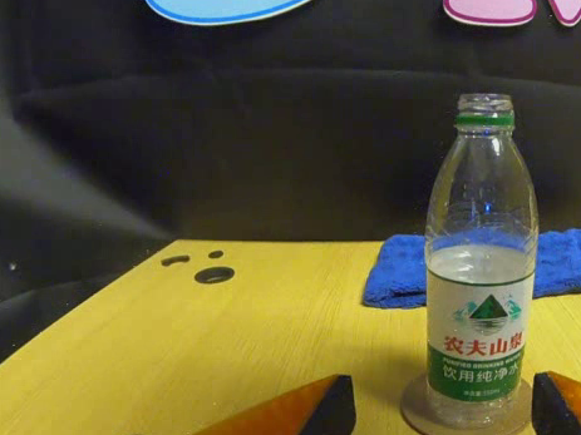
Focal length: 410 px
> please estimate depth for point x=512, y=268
17.2 centimeters
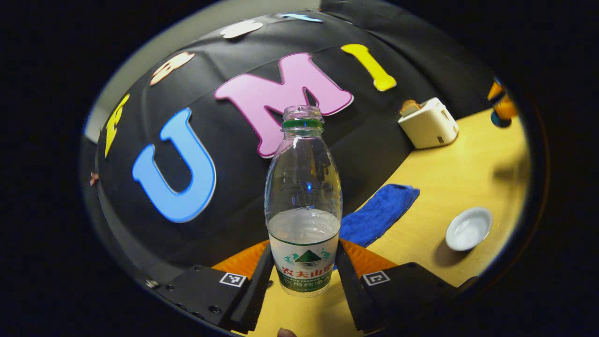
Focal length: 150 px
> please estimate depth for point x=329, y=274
11.6 centimeters
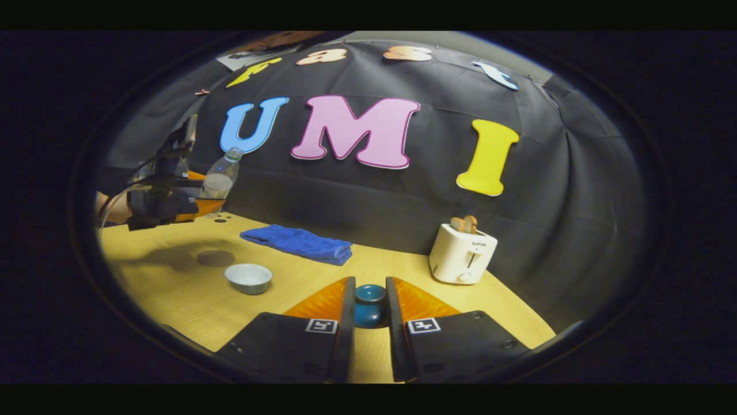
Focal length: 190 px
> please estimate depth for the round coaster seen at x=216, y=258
31.7 centimeters
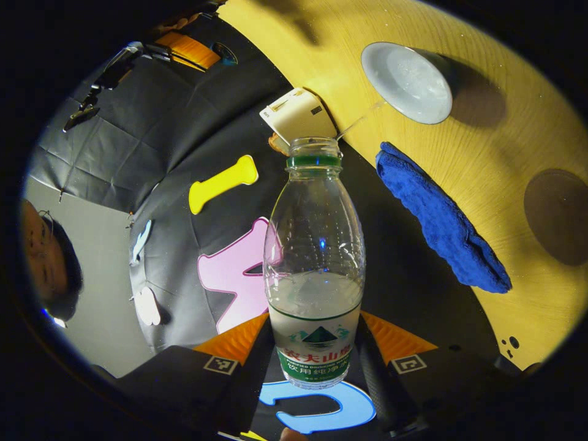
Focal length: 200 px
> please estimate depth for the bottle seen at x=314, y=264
9.5 centimeters
